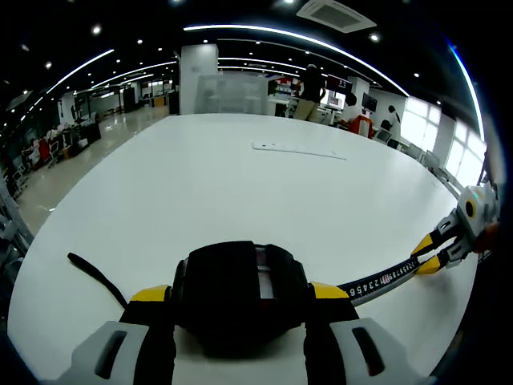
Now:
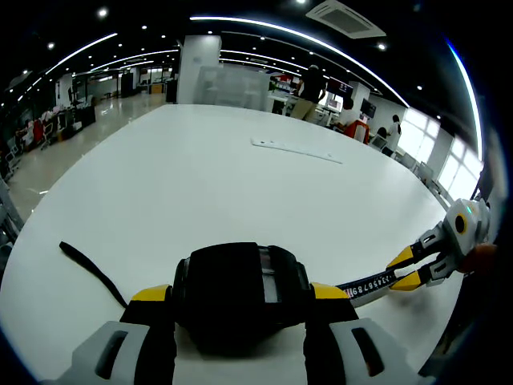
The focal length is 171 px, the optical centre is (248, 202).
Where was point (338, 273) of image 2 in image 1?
[342, 272]
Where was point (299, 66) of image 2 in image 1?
[297, 67]
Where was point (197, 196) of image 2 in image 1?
[199, 203]
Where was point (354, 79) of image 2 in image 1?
[352, 74]
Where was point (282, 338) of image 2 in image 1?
[288, 339]
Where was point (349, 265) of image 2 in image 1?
[357, 262]
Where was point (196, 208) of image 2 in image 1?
[199, 213]
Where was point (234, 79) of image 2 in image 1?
[233, 86]
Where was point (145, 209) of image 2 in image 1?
[149, 218]
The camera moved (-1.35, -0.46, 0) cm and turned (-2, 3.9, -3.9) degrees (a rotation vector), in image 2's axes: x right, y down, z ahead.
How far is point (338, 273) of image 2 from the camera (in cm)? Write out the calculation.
In image 1: (342, 272)
Lens distortion: too large to triangulate
Estimated depth ≈ 16.7 cm
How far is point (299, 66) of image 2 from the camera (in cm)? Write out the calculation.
In image 1: (297, 67)
Lens distortion: too large to triangulate
Estimated depth ≈ 419.0 cm
